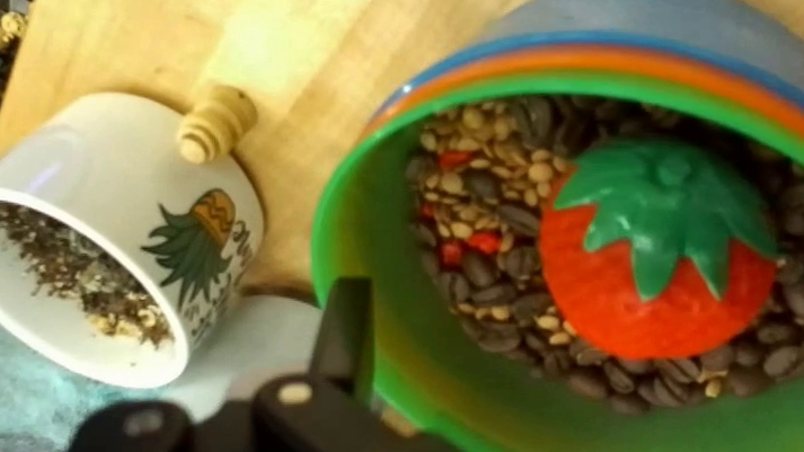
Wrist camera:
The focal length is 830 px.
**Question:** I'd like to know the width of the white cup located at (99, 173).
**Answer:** 75 millimeters

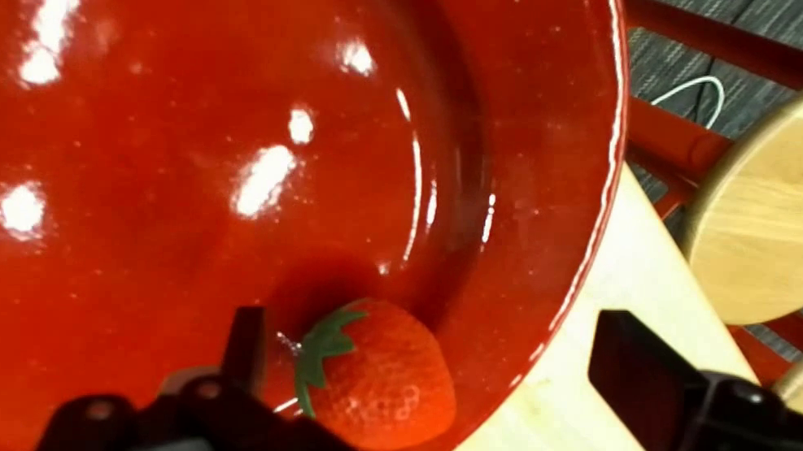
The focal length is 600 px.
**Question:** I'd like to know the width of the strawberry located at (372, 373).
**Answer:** 44 millimeters

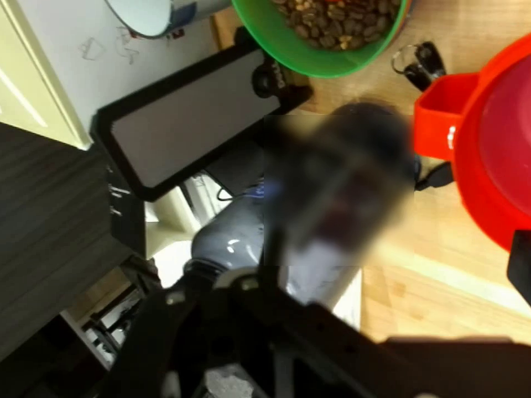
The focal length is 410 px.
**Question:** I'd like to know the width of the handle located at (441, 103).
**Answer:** 26 millimeters

